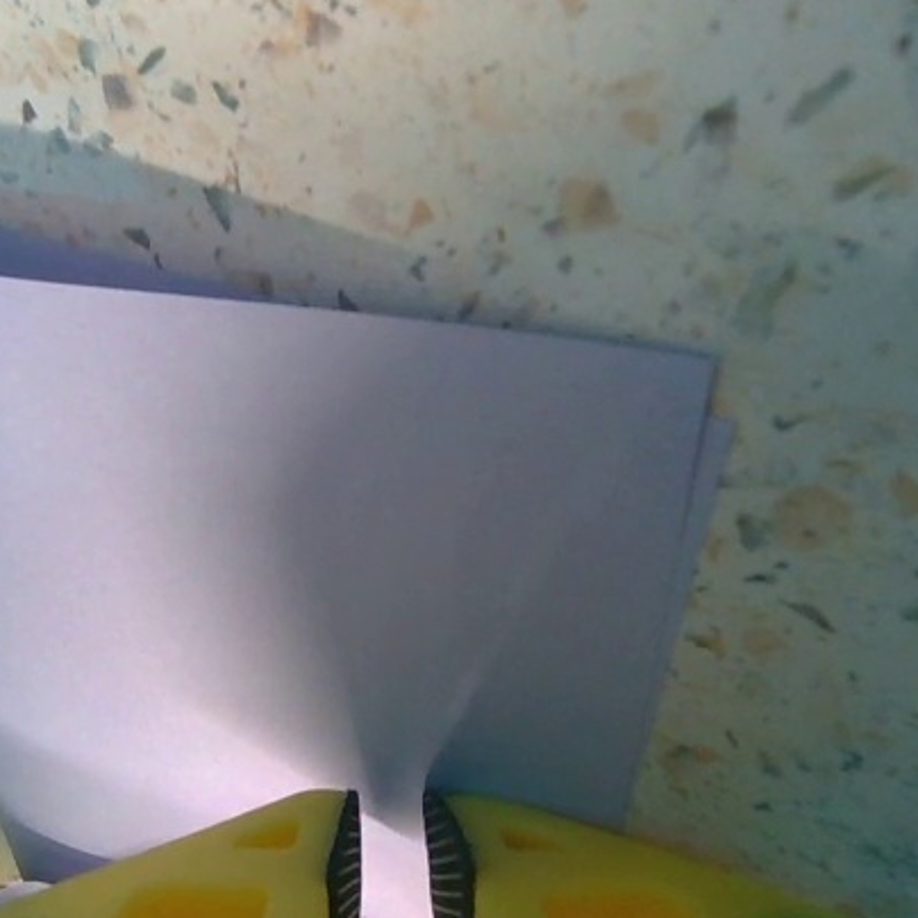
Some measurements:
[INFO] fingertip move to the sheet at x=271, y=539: 0.5in left / 1.3in up / 0.2in forward
